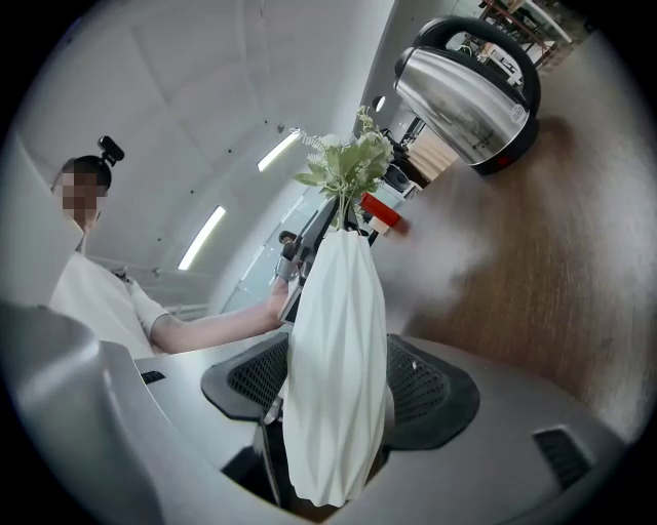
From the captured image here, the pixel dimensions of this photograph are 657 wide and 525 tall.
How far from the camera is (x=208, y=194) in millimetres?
2254

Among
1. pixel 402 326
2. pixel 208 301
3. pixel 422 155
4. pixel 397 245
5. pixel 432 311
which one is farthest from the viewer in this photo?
pixel 208 301

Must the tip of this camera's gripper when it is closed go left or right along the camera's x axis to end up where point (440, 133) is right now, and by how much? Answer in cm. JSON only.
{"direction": "right", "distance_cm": 17.7}

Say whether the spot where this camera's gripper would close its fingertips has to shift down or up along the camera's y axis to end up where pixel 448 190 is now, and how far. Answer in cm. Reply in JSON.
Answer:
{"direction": "up", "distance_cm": 20.8}

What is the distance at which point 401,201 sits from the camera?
388.5 cm

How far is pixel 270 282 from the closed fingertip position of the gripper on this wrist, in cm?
326.7

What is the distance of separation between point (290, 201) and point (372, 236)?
200.4cm

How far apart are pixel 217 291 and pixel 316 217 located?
12.407 feet

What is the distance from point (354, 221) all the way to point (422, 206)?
29.6 centimetres

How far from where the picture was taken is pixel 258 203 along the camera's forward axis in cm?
317.2

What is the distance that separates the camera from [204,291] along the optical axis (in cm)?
278.8

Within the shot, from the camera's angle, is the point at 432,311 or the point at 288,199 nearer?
the point at 432,311

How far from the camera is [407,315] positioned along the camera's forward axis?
0.638 ft

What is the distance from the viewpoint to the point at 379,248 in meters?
0.568

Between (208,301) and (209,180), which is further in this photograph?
(208,301)

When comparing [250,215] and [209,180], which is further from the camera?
[250,215]

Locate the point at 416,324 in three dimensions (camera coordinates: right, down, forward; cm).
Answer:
(9.8, 7.7, 16.6)

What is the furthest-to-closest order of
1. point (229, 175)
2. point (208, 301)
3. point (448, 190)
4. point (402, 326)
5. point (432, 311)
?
point (208, 301), point (229, 175), point (448, 190), point (402, 326), point (432, 311)

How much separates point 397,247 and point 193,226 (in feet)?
11.260

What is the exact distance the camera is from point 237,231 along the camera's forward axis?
119.79 inches

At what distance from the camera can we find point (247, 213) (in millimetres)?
3088

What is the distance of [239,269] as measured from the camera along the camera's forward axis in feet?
9.925

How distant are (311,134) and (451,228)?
14.213 feet

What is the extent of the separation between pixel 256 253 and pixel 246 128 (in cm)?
251.2

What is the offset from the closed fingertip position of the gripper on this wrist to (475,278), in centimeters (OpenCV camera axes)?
(14.6, -3.5, 1.5)

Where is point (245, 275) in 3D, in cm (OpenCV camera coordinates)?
(-189.0, 31.7, 301.8)

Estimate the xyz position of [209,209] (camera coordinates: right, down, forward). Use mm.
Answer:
(-2386, -972, 2411)
